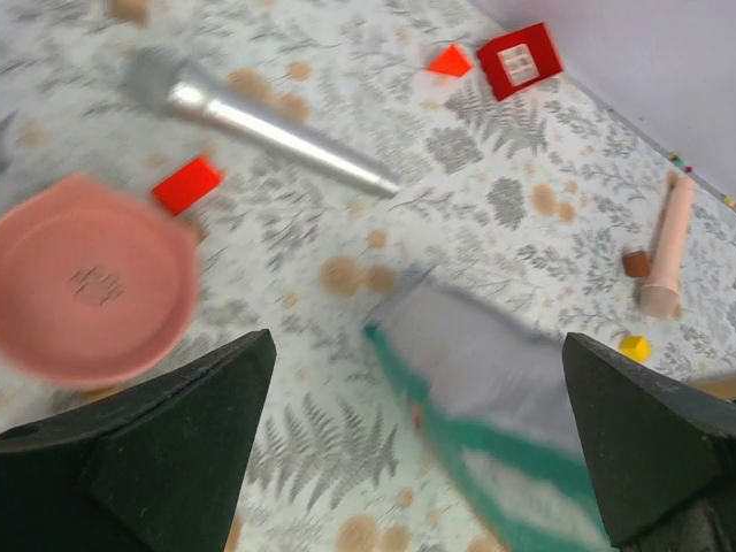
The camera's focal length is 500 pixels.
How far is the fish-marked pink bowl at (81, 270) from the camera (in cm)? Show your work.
Real span ≈ 12.4 cm
Edge pixels: (36, 376), (126, 196)
Span in pixels = √((126 - 36)² + (376 - 196)²) = 201 px
Distance = focal length × real span / span in pixels = 500 × 12.4 / 201 = 30.8 cm
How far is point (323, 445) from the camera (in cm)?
43.9
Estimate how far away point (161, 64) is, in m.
0.36
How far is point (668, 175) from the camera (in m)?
0.76
